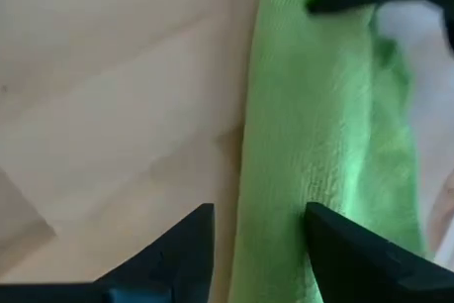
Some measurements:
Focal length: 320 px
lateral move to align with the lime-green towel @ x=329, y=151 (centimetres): right: 2.9
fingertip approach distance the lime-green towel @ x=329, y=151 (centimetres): 2.8
